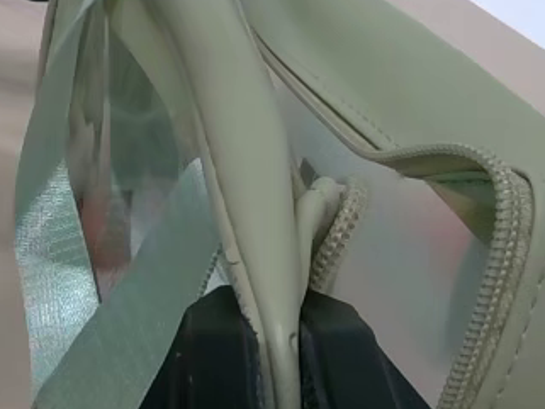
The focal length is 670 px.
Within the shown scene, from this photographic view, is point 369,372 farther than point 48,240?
No

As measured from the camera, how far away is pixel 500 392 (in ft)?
0.31

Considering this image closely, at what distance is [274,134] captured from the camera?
0.10 m

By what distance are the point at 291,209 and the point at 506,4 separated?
80.2 cm

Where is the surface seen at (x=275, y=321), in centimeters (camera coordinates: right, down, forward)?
(0.0, 1.4, 7.8)

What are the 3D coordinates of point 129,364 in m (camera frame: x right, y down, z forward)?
(-0.026, 0.029, 0.118)

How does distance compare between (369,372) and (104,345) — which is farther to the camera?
(104,345)

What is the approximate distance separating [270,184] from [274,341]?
25mm

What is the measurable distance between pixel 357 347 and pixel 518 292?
0.03 meters

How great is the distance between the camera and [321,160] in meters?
0.12

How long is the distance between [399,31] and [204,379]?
0.366 feet

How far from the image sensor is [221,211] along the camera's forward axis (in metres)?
0.09

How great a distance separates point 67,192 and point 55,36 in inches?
2.04

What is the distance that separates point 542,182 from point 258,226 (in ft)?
0.14

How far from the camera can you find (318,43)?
0.502 feet

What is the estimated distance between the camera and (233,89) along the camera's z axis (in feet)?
0.35

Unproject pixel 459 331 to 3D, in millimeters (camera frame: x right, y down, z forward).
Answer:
(25, 17, 93)

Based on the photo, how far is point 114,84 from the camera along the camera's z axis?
181 millimetres

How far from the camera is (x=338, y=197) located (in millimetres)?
99

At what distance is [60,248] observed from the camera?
0.20 metres

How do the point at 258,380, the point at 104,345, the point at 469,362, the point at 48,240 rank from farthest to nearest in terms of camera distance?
the point at 48,240, the point at 104,345, the point at 469,362, the point at 258,380

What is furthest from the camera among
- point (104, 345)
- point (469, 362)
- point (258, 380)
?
point (104, 345)

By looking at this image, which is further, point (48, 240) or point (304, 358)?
point (48, 240)
